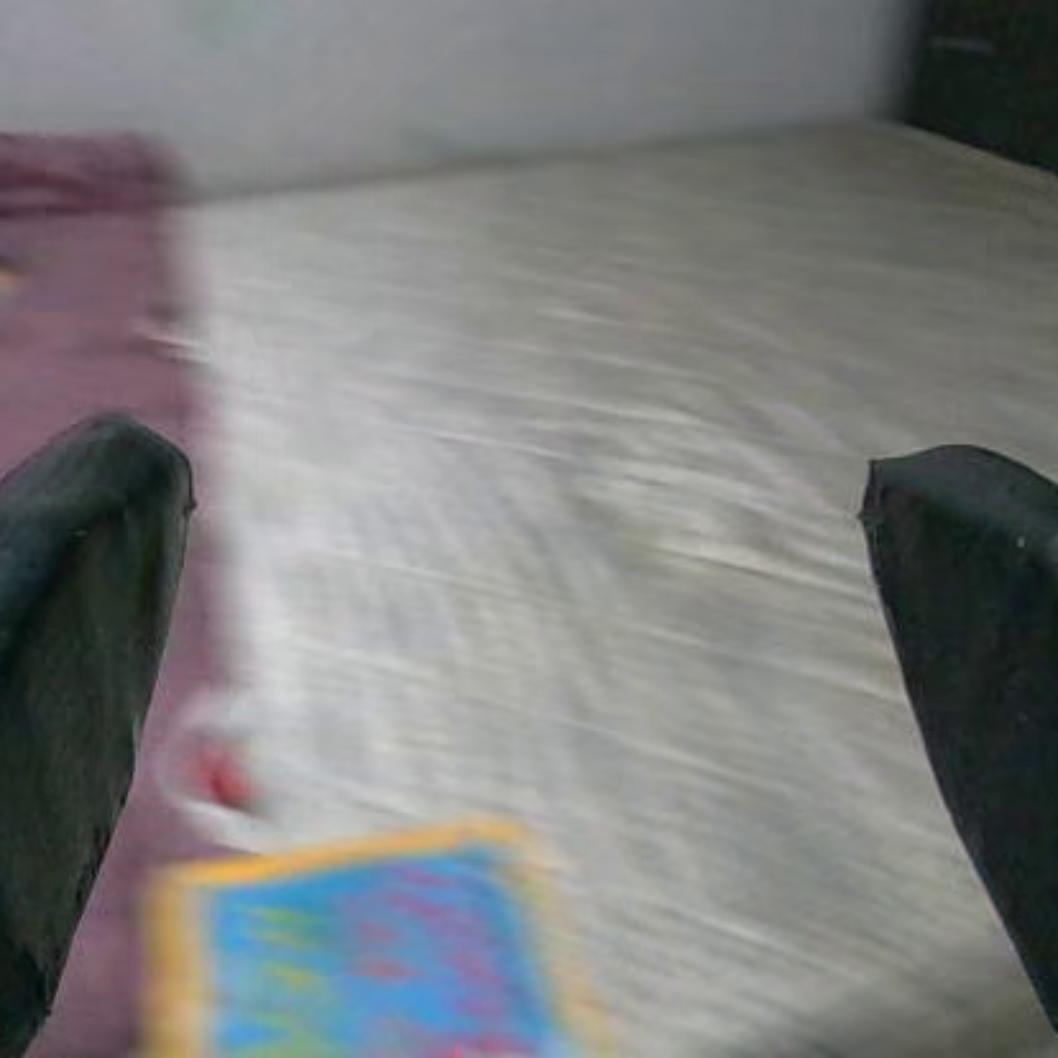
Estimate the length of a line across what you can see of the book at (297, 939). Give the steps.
Real span ~ 18.8 cm
Opposite edges: (144, 939), (550, 939)
Span in the image = 550 - 144 = 406 px
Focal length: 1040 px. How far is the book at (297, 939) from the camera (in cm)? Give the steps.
Distance = focal length * real span / span in the image = 1040 * 18.8 / 406 = 48.2 cm
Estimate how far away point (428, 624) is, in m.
0.683
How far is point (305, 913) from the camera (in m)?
0.494
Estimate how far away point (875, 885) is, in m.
0.511
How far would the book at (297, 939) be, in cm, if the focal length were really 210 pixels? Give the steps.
Distance = focal length * real span / span in the image = 210 * 18.8 / 406 = 9.7 cm
